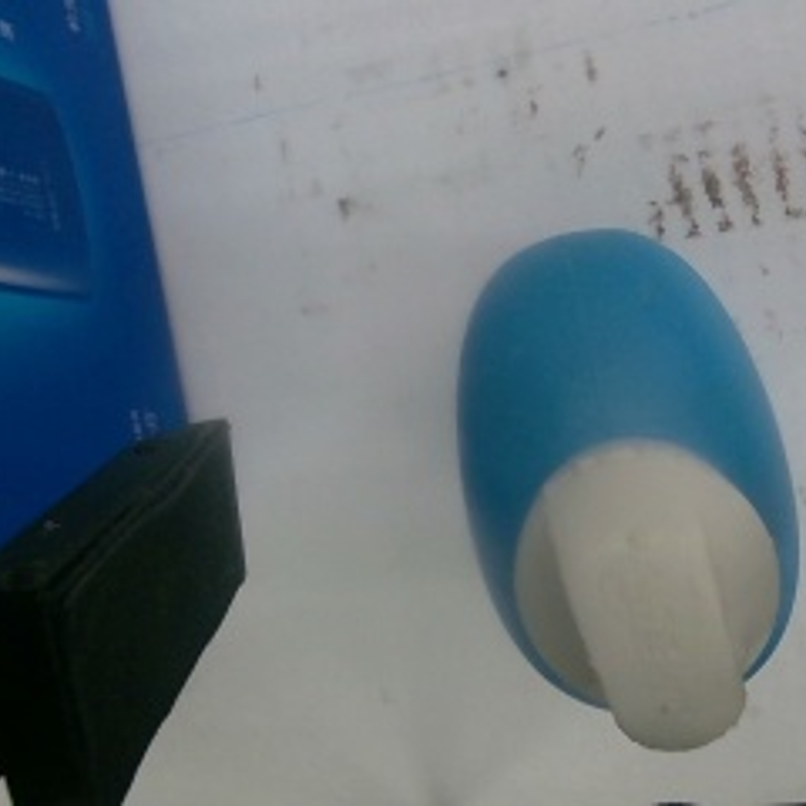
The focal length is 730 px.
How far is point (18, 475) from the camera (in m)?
0.204
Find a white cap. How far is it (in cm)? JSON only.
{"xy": [646, 562], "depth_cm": 8.2}
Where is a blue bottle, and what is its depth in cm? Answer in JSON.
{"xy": [626, 485], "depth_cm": 9.0}
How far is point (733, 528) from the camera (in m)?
0.090
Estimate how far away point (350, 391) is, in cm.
28.7
